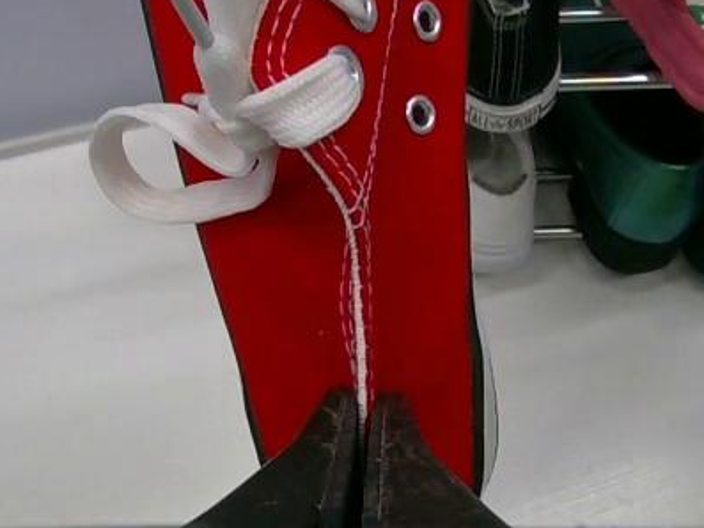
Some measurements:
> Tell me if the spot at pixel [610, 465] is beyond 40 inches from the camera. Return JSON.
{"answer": false}
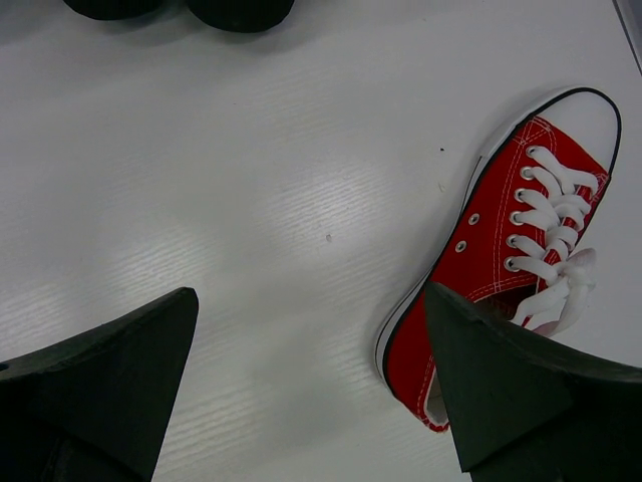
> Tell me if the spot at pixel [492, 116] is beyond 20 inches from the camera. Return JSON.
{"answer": false}
